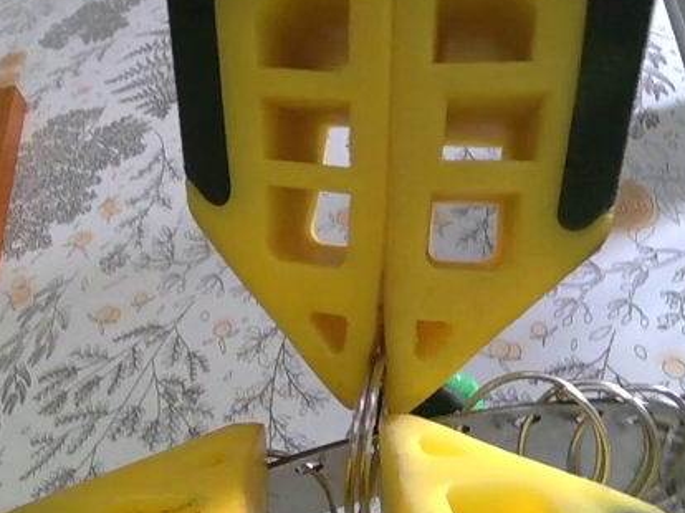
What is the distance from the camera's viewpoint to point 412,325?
85 mm

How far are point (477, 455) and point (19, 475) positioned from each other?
27.0cm

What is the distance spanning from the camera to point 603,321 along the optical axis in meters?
0.293

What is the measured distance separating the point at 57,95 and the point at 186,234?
23.0cm

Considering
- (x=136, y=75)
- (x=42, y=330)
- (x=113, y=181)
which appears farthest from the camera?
(x=136, y=75)

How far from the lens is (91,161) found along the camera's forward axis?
0.436 meters

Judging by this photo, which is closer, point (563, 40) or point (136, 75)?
point (563, 40)

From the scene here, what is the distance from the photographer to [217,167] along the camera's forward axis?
81 millimetres

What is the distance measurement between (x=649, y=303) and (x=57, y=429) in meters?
0.276

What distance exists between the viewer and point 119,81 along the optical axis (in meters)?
0.503

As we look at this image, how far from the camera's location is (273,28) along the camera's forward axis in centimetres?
7.6

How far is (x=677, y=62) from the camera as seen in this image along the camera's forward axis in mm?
408

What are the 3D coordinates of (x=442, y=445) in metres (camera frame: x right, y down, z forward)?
(0.012, 0.024, 0.083)

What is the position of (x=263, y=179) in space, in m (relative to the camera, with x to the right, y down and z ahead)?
(-0.010, -0.010, 0.080)

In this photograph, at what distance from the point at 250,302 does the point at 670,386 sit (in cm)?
19.2

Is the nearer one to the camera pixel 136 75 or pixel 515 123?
pixel 515 123

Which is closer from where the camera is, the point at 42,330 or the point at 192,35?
the point at 192,35

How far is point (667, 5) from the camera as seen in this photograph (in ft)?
1.502

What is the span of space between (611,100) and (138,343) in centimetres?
29.4

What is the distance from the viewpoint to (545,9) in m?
0.067

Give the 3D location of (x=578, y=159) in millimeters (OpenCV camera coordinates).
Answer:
(26, -11, 73)

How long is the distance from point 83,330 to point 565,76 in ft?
1.035

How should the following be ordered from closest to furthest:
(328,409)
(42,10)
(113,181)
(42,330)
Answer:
(328,409), (42,330), (113,181), (42,10)
